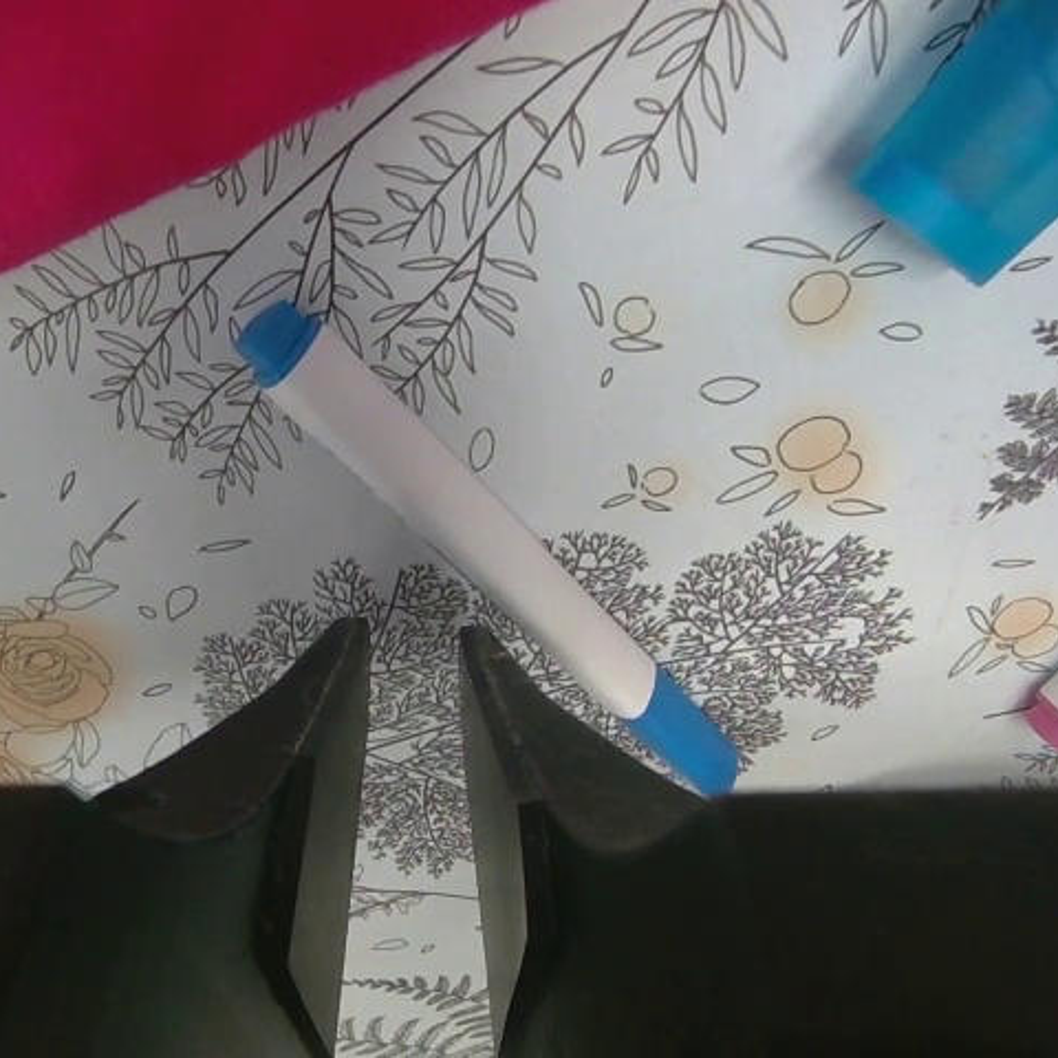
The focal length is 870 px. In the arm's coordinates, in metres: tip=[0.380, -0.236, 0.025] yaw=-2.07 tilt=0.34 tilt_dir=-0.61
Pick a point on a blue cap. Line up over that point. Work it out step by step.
Blue cap: pixel (1021, 122)
Going straight down, the gripper lands at: (410, 619)
Offset right in the picture ~ 0.069 m
Offset up in the picture ~ 0.083 m
Picture right, in the arm's axes = (cos(yaw), sin(yaw)) = (cos(-2.07), sin(-2.07)) = (-0.479, -0.878)
Picture up, in the arm's axes = (-sin(yaw), cos(yaw)) = (0.878, -0.479)
Move = offset right * picture right + offset up * picture up = 0.069 * (-0.479, -0.878) + 0.083 * (0.878, -0.479) = (0.040, -0.100) m
Goal = tip + move = (0.380, -0.236) + (0.040, -0.100) = (0.420, -0.336) m
Distance to move = sqrt(0.040**2 + (-0.100)**2) = 0.108 m
Lined up before moving (within 0.02 m)? 0.108 >= 0.02, so no
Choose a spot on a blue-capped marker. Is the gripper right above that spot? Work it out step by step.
Blue-capped marker: pixel (311, 375)
Going straight down, the gripper lands at: (410, 619)
Offset right in the picture ~ -0.013 m
Offset up in the picture ~ 0.051 m
Picture right, in the arm's axes = (cos(yaw), sin(yaw)) = (cos(-2.07), sin(-2.07)) = (-0.479, -0.878)
Picture up, in the arm's axes = (-sin(yaw), cos(yaw)) = (0.878, -0.479)
Move = offset right * picture right + offset up * picture up = -0.013 * (-0.479, -0.878) + 0.051 * (0.878, -0.479) = (0.051, -0.013) m
Goal = tip + move = (0.380, -0.236) + (0.051, -0.013) = (0.431, -0.249) m
Distance to move = sqrt(0.051**2 + (-0.013)**2) = 0.053 m
Lined up (within 0.02 m)? 0.053 >= 0.02, so no
